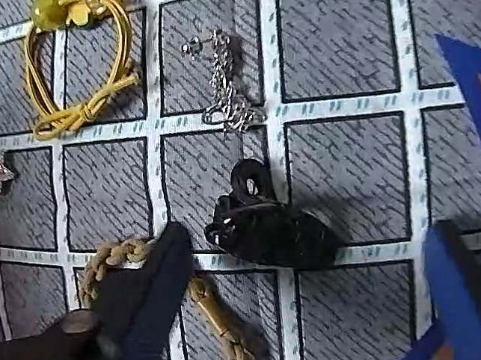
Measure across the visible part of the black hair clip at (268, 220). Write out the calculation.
Real size ≈ 3.5 cm
Edge pixels: (222, 196), (335, 254)
Apparent size = √((335 − 222)² + (254 − 196)²) = 127 px
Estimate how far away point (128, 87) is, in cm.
14.0
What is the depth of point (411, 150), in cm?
12.6
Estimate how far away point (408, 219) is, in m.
0.124
